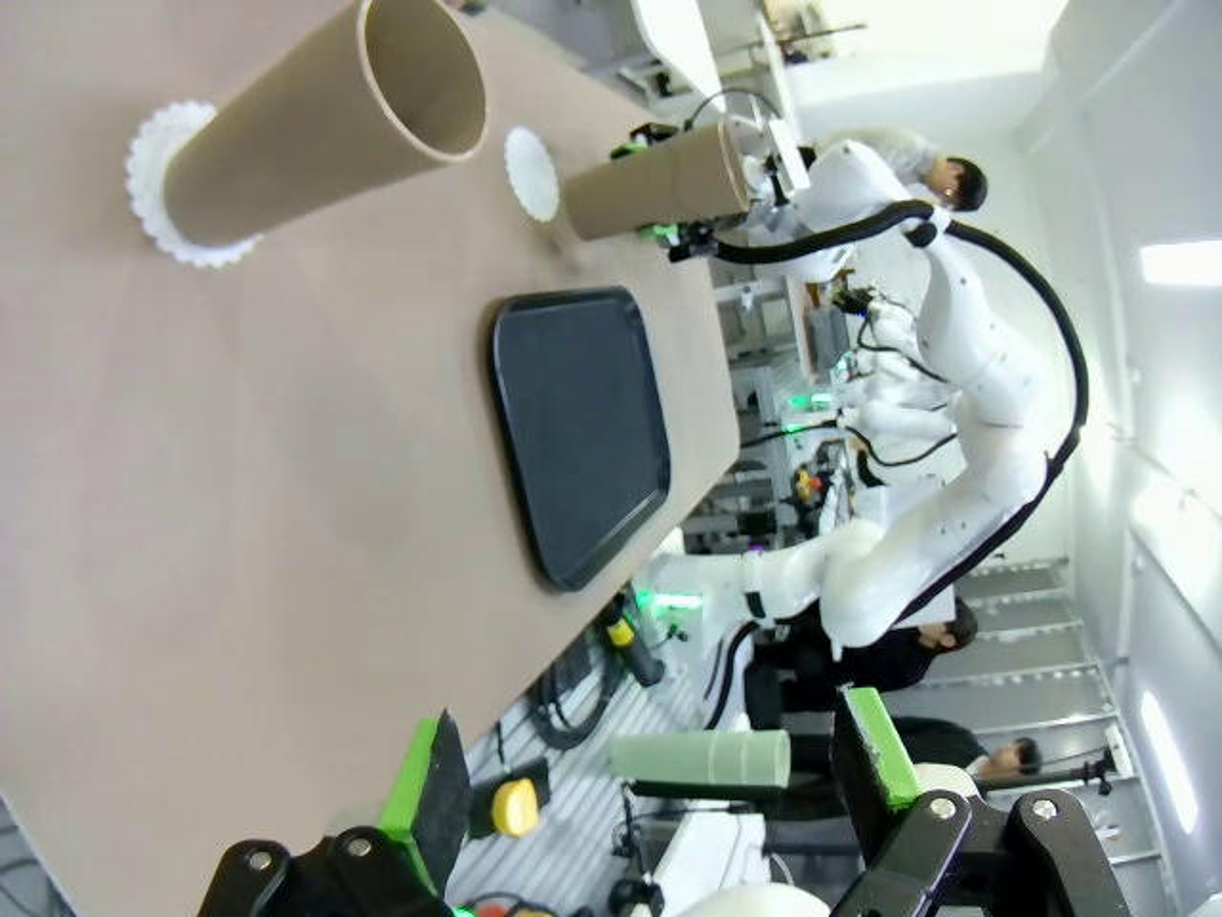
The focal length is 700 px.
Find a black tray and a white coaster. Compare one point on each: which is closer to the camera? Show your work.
Black tray: at (575, 386), depth ≈ 67.5 cm
White coaster: at (163, 134), depth ≈ 27.8 cm
Depths: 27.8 < 67.5
Closer: white coaster
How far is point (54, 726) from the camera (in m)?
0.21
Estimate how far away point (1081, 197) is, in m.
3.48
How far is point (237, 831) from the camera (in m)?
0.28
